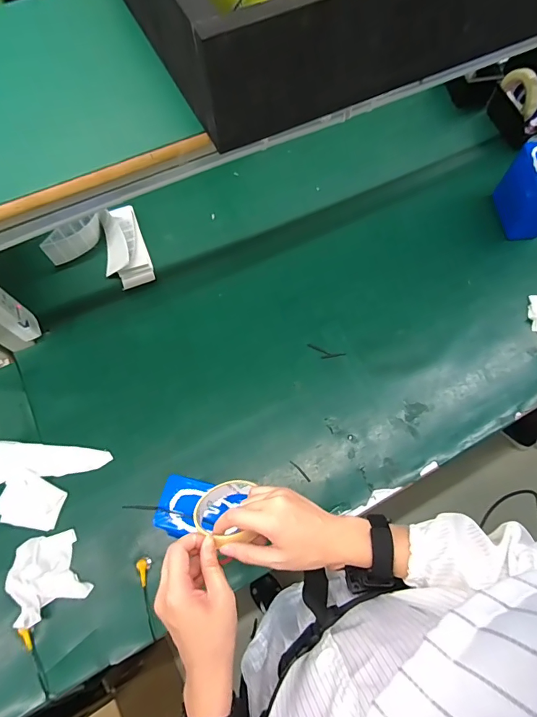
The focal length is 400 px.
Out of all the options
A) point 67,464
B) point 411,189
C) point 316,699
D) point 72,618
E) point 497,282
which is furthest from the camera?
point 411,189

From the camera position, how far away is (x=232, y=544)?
43.4 centimetres

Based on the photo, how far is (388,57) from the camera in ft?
1.366

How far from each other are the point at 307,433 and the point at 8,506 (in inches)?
21.40

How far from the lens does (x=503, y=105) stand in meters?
1.044

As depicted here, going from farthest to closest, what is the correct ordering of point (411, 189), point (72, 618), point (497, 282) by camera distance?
1. point (411, 189)
2. point (497, 282)
3. point (72, 618)

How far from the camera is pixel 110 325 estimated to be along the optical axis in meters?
0.841

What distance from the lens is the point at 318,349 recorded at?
0.832m

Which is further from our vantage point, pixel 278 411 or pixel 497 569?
pixel 278 411

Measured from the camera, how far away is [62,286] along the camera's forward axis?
0.915 metres

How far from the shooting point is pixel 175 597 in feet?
1.278

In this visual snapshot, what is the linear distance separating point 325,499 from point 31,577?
0.500 m

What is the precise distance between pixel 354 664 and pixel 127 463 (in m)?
0.542

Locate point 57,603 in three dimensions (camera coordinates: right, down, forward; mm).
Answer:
(-346, 403, 684)

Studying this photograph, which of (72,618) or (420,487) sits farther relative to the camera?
(420,487)

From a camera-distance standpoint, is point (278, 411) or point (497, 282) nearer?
point (278, 411)

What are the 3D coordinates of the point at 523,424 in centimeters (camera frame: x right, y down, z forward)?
(97.1, 25.2, 146.7)

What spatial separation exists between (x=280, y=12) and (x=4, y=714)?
97.3 centimetres

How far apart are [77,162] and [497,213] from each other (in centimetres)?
92.8

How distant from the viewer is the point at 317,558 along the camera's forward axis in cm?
41.8

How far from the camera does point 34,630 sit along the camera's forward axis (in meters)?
0.674

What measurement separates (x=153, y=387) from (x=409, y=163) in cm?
81.2

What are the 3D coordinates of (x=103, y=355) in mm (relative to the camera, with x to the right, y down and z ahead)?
(-322, -6, 808)
